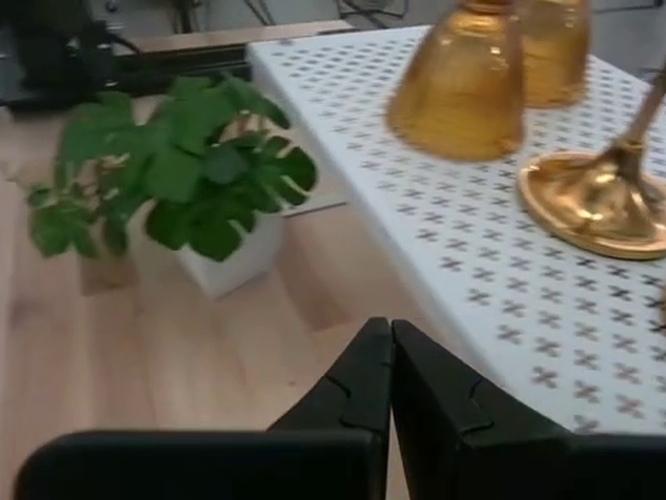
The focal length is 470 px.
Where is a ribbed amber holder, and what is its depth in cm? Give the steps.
Location: (454, 108)
Edge pixels: (402, 82), (521, 79)
Apparent span = sqrt((521 - 402)**2 + (82 - 79)**2) = 119 px
Physical span ~ 5.3 cm
Distance = focal length * physical span / apparent span = 470 * 5.3 / 119 = 20.9 cm
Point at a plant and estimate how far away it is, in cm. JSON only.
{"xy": [195, 164], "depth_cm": 22.1}
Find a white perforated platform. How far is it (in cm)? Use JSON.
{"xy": [550, 308], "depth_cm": 14.9}
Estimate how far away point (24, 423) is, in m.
0.250
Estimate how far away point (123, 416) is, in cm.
25.5
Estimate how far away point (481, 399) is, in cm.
6.7
